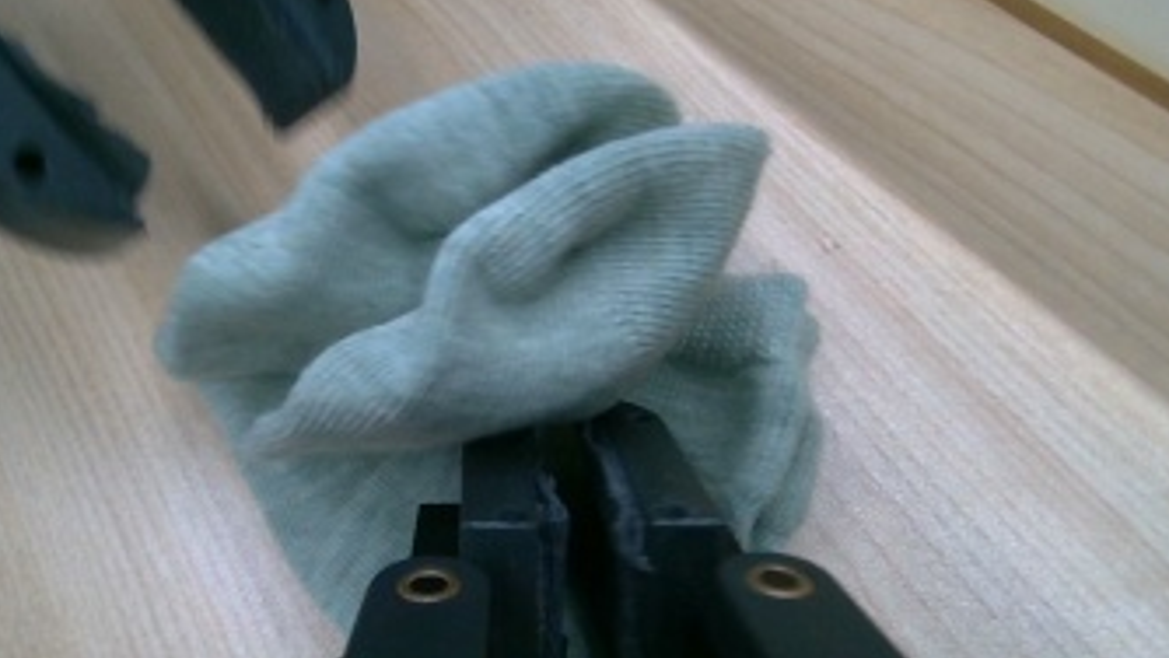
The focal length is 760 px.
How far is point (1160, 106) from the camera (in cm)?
12.5
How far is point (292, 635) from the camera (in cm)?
11.3
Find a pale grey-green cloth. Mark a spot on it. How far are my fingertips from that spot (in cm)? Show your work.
Where the fingertips would meet: at (551, 467), depth ≈ 11.2 cm
Pale grey-green cloth: at (481, 288), depth ≈ 7.8 cm
Forward = object depth − fingertip depth = 7.8 − 11.2 = -3.4 cm
Right of the fingertips ≈ -1.0 cm
Down from the fingertips ≈ -2.1 cm
Distance = √(forward² + right² + down²) = √((-3.4)² + (-1.0)² + (-2.1)²) = 4.1 cm
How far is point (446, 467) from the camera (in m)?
0.093
